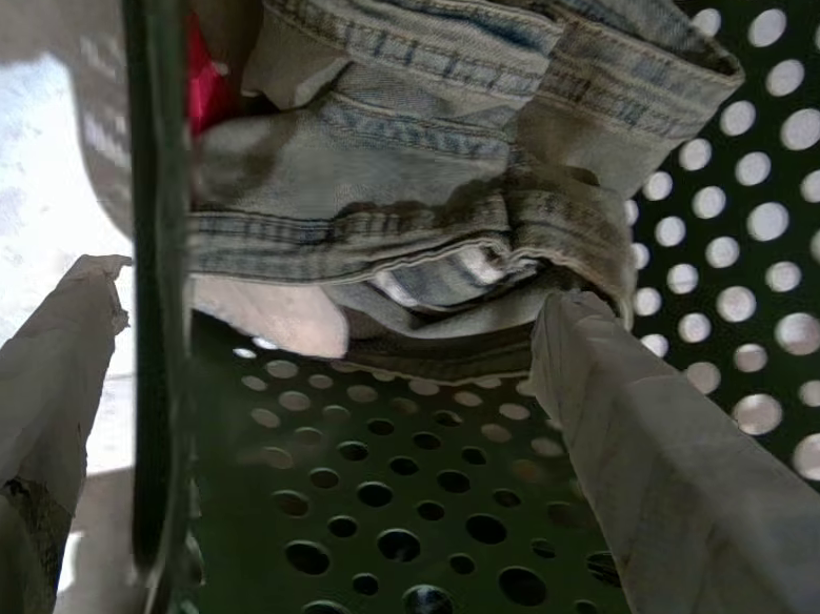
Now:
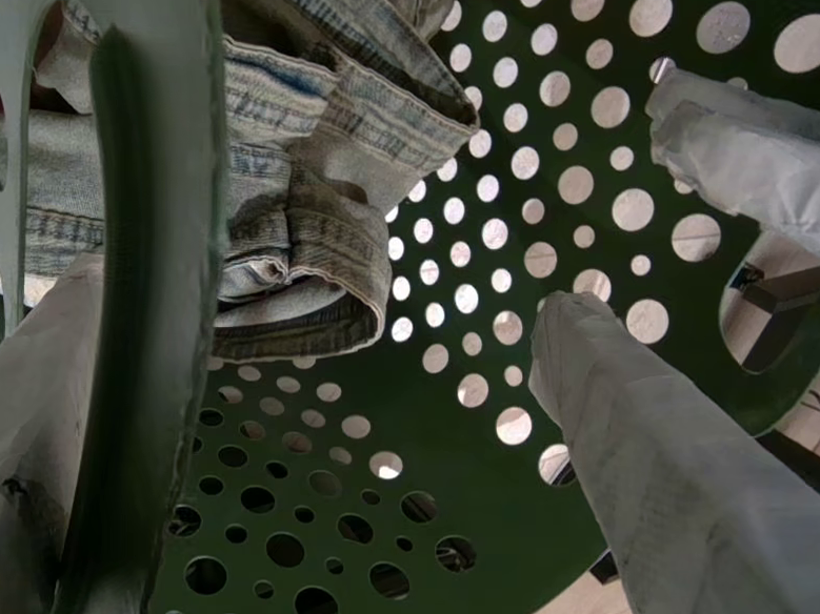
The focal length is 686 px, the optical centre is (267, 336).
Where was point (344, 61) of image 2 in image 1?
[566, 17]
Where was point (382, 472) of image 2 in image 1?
hidden
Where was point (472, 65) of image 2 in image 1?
[722, 18]
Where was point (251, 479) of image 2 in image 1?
[485, 500]
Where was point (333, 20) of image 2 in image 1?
out of view
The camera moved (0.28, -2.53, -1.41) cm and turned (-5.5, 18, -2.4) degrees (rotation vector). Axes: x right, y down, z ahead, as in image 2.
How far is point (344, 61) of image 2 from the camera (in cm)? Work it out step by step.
Match in image 1: (566, 17)
Lens distortion: small
With the camera's turn undone = (566, 17) rotated by (5.5, -18, 2.4) degrees = (355, -28)
Shift in y = -28 - 61 = -89 px
Pixels from centre = -28 - 336 = -364 px
Depth = (focal length * move down - pixels from centre * move ahead) / shift = (686 * (-2.53) - (-364) * (-1.41)) / (-89) = (-1735.58 - 513.24) / (-89) = -2248.82 / (-89) = 25.3 cm
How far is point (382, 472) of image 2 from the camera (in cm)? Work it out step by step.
Match in image 1: hidden, so can't triangulate
Depth: about 33.8 cm
